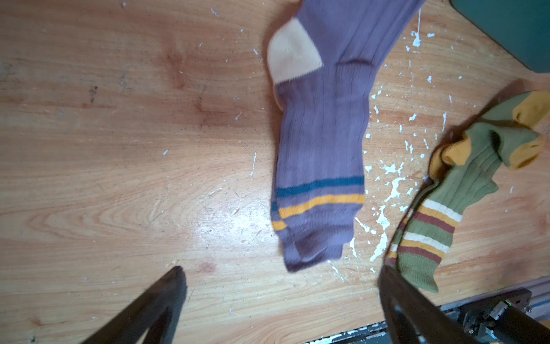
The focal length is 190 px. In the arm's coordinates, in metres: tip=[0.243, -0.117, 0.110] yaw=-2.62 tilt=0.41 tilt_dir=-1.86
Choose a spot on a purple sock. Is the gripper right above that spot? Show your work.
Purple sock: pixel (329, 49)
Spot straight below the gripper: (246, 202)
Error right in the image ≈ 0.076 m
Error up in the image ≈ 0.130 m
Image right, in the arm's axes = (cos(yaw), sin(yaw)) = (cos(-2.62), sin(-2.62)) = (-0.867, -0.498)
Image up, in the arm's axes = (-sin(yaw), cos(yaw)) = (0.498, -0.867)
Move = error right × image right + error up × image up = 0.076 × (-0.867, -0.498) + 0.130 × (0.498, -0.867) = (-0.001, -0.151) m
New position = tip + move = (0.243, -0.117) + (-0.001, -0.151) = (0.242, -0.268) m
Distance to move = √((-0.001)² + (-0.151)²) = 0.151 m
Lined up (within 0.02 m)? 0.151 ≥ 0.02, so no
